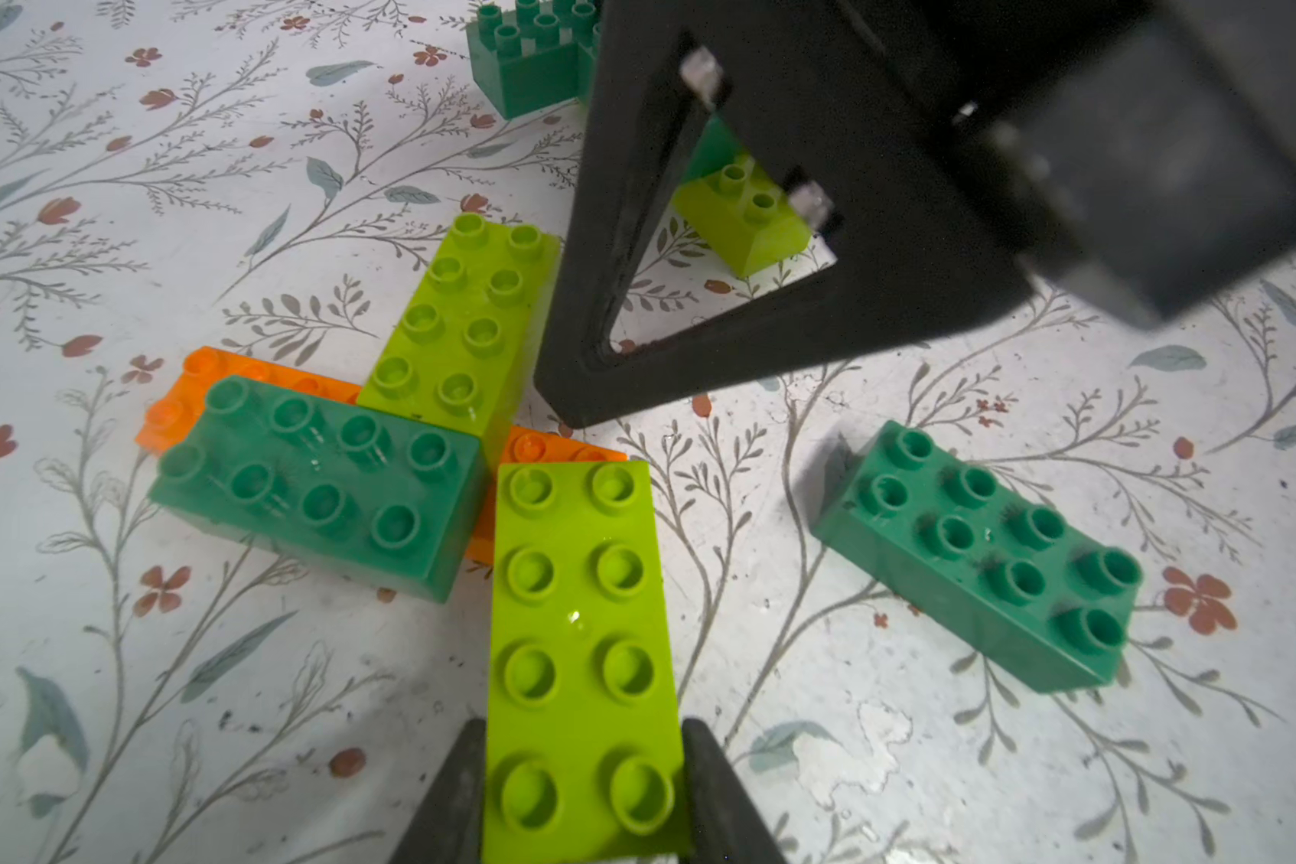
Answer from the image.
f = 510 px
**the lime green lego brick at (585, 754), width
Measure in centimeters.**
I'd estimate 2.9 centimeters.

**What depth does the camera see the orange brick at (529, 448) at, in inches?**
Around 5.1 inches.

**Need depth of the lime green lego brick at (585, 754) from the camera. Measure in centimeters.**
Somewhere near 7.9 centimeters.

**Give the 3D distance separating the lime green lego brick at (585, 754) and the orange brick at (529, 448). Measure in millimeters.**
Somewhere around 69 millimeters.

